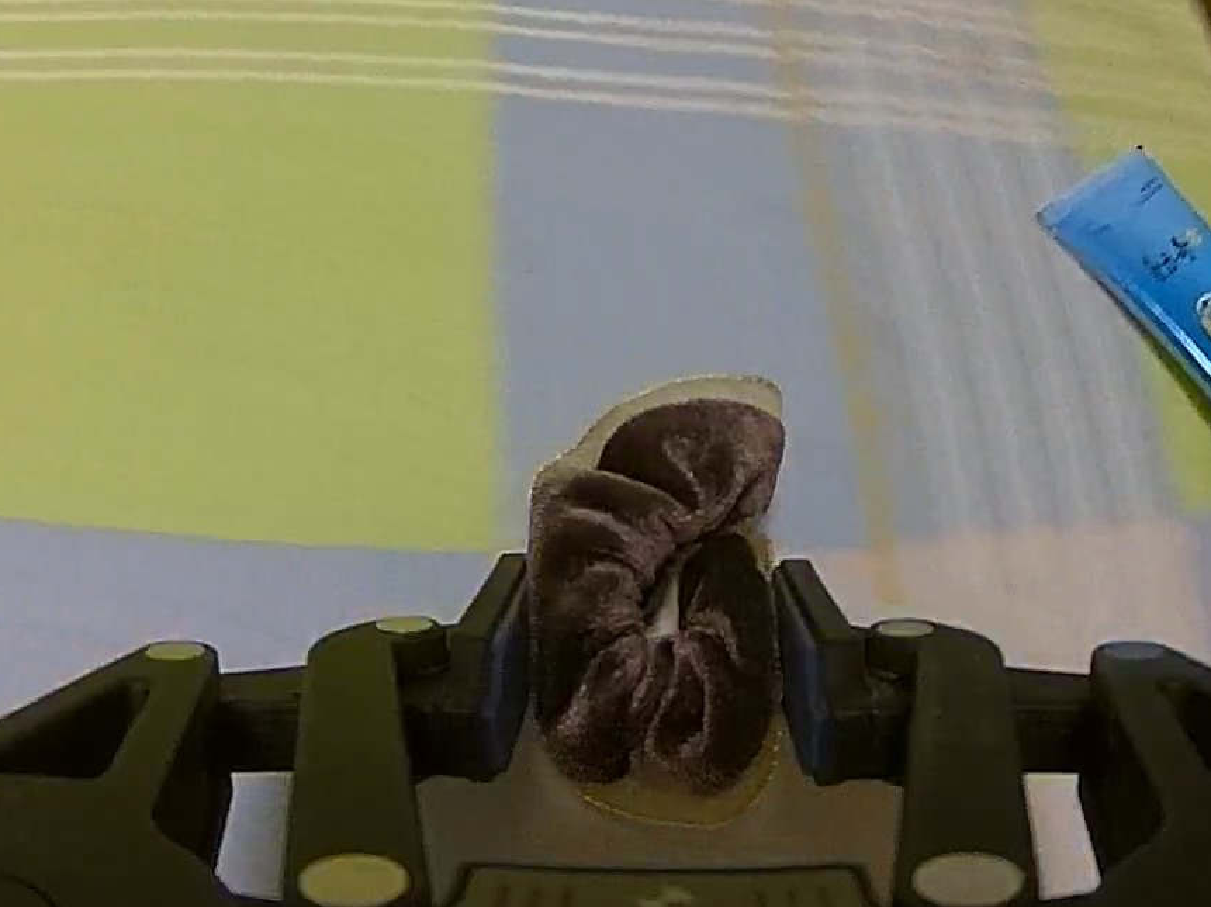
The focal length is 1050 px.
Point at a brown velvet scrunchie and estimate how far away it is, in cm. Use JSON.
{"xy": [687, 702], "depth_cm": 12.9}
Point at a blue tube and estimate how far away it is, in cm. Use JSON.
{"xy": [1124, 220], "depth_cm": 23.7}
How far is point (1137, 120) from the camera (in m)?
0.264
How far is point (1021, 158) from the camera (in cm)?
24.6
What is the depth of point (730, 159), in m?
0.225
